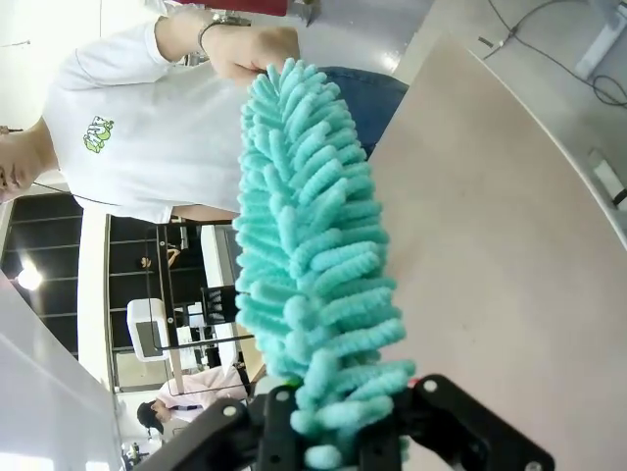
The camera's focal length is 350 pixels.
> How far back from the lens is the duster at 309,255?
11.3 cm.
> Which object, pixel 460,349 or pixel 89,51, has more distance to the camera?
Pixel 89,51.
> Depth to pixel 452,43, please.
37.6 cm.
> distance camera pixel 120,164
63.0 cm.
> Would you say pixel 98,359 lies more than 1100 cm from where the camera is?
Nope.
